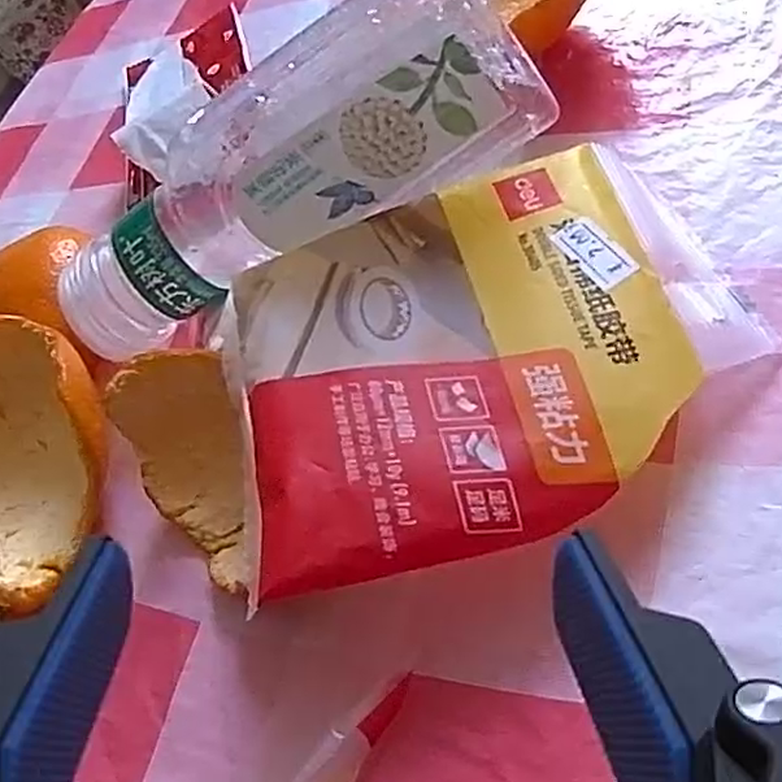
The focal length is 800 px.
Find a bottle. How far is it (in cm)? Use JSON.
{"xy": [404, 92], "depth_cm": 19.9}
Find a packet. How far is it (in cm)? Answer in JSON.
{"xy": [461, 368], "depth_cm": 17.6}
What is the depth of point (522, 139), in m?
0.210
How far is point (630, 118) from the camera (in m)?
0.237
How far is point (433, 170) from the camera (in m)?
0.212
